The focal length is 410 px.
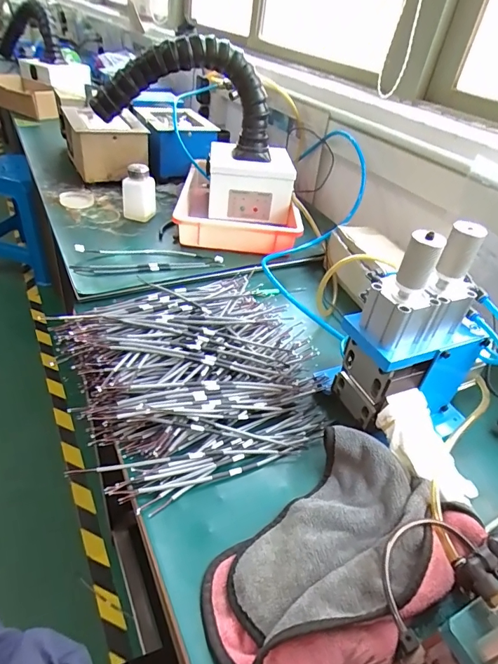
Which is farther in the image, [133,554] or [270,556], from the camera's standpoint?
[133,554]

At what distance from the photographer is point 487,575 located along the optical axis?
9.12 inches

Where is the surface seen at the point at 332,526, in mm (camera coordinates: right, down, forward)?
(79, 186, 392)

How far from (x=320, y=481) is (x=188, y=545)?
0.512ft

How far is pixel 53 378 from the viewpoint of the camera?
1.505m

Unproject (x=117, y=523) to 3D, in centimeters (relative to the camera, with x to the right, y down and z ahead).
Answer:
(-33.5, 48.9, 104.6)

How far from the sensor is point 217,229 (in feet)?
2.525

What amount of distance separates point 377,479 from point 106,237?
0.644 m

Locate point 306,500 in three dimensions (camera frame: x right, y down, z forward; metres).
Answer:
(0.059, 0.174, 0.425)

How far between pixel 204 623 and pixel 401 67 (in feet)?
3.108

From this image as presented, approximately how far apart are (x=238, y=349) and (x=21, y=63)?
4.767 ft

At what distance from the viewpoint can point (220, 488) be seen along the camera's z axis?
1.460ft

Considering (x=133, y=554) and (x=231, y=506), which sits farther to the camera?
(x=133, y=554)

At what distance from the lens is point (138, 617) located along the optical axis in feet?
2.988

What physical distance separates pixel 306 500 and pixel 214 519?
0.095 meters

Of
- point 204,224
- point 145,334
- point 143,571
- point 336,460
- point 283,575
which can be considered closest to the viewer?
point 283,575

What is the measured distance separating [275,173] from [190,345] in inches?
18.71

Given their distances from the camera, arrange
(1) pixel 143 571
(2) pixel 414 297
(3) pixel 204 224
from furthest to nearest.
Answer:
(1) pixel 143 571, (3) pixel 204 224, (2) pixel 414 297

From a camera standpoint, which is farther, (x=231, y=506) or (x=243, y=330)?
(x=243, y=330)

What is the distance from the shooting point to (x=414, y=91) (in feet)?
2.714

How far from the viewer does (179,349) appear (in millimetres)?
504

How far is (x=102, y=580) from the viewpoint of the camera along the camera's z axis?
1035 mm

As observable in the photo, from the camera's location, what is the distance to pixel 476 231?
396 millimetres
